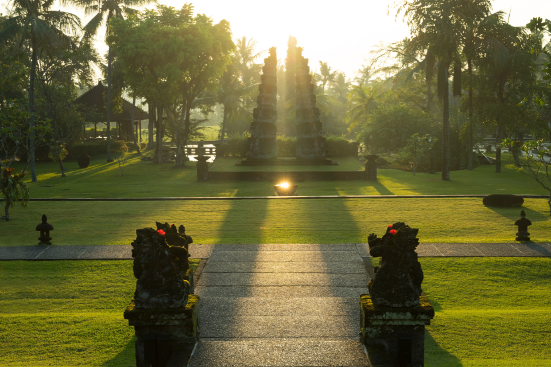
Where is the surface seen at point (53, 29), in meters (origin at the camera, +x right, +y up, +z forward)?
(-13.02, 9.05, 26.66)

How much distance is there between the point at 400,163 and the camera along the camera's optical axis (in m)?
34.9

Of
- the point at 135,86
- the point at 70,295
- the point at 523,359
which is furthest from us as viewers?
the point at 135,86

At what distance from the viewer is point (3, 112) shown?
14062 millimetres

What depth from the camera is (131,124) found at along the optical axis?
48219 millimetres

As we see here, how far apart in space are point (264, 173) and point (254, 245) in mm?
15464

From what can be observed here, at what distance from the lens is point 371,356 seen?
4766 mm

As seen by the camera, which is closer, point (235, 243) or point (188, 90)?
point (235, 243)

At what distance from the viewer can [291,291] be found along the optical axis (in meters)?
7.36

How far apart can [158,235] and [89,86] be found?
5432 centimetres

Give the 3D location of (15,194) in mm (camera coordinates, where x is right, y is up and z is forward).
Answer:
(-7707, -314, 13445)

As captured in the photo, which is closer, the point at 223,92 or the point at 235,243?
the point at 235,243

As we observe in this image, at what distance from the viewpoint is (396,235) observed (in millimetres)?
4957

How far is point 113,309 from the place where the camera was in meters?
6.96

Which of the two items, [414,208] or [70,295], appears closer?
[70,295]

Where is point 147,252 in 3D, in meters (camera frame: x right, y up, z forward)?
(-1.38, -0.74, 4.88)

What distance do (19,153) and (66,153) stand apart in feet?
29.3

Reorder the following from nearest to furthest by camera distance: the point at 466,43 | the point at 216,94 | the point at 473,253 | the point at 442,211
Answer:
the point at 473,253, the point at 442,211, the point at 466,43, the point at 216,94

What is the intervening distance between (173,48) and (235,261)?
24278 mm

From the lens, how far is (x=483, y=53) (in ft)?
89.4

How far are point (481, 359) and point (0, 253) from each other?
32.2 feet

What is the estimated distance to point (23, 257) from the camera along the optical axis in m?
9.82

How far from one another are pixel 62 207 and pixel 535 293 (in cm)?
1475
